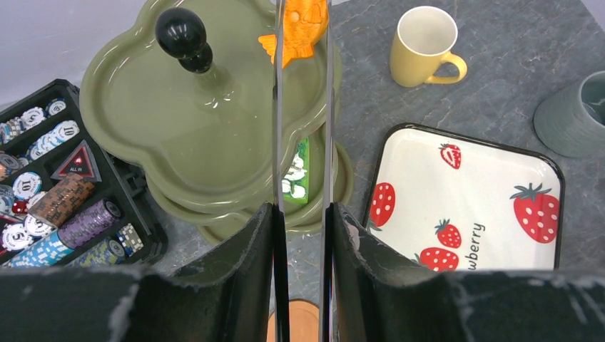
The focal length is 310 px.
Give me the range from the camera to point <460, 102>. Use inches.
Answer:
19.4 in
What's the distance to point <234, 113> from the camera position? Use inches.
Answer:
9.5 in
So how far is point <134, 26> from point <234, 113>? Use inches.
Answer:
4.4 in
More than 12 in between the camera and point <405, 144>? Reply YES or NO.
Answer:
YES
the camera and point <314, 164> more than 7.6 in apart? Reply YES or NO.
Answer:
YES
From where this photo was taken, how far away is point <559, 22>? Use inches.
Answer:
20.6 in
Depth to point <134, 26>, please. Use inches.
Answer:
9.9 in
Can you tell how far point <499, 251> is from the camera? Use inches.
Answer:
17.0 in
